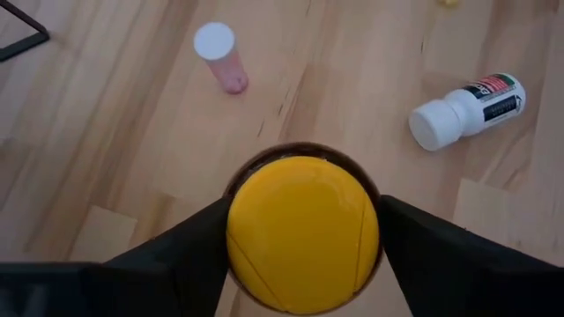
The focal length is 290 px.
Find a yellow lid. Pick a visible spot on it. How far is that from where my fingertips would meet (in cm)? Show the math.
Where the fingertips would meet: pixel (310, 210), depth ≈ 11.0 cm
Yellow lid: pixel (303, 233), depth ≈ 8.3 cm
Ahead = object depth - fingertip depth = 8.3 - 11.0 = -2.7 cm
Right of the fingertips ≈ -0.4 cm
Down from the fingertips ≈ 0.2 cm
Total distance = sqrt(ahead^2 + right^2 + down^2) = sqrt((-2.7)^2 + (-0.4)^2 + 0.2^2) = 2.7 cm
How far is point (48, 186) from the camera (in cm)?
23.2
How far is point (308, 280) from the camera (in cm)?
8.3
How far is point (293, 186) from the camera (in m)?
0.084
